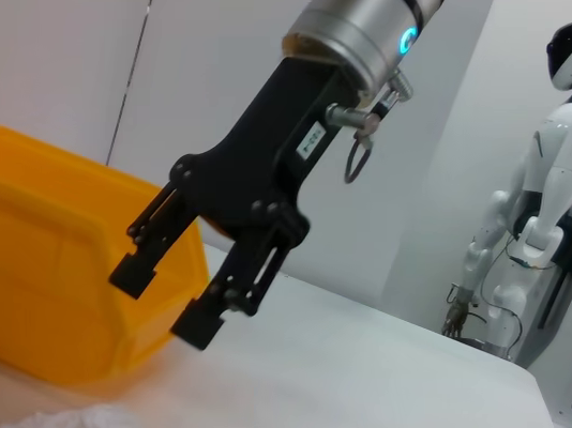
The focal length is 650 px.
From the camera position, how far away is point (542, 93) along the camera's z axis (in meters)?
2.513

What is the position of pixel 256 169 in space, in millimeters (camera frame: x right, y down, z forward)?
(-14, -21, 313)

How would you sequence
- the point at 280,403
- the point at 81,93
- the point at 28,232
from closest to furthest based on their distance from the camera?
the point at 28,232 < the point at 280,403 < the point at 81,93

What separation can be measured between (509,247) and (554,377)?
0.466 m

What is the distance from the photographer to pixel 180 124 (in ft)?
2.824

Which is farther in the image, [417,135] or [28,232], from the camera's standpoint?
[417,135]

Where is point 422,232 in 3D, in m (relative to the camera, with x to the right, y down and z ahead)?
(0.561, 0.077, 2.688)

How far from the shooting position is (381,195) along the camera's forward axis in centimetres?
82.6

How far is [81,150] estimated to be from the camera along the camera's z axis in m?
0.816

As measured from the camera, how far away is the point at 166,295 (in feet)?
1.695

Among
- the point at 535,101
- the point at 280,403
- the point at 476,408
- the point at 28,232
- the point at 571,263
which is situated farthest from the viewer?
the point at 535,101

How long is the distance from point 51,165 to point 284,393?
10.40 inches

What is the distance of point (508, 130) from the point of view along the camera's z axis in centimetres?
255.7

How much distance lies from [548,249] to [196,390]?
155.6 cm

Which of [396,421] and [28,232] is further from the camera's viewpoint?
[396,421]

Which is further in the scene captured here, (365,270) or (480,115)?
(480,115)

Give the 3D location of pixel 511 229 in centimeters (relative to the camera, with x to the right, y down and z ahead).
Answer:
(71.7, 5.0, 209.4)

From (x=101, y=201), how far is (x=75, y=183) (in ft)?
0.087

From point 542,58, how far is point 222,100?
1.995m

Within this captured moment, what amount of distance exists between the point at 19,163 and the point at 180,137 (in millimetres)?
337

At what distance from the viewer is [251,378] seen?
528 mm

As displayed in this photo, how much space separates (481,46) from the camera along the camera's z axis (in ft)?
8.243

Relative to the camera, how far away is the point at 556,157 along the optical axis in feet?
6.188
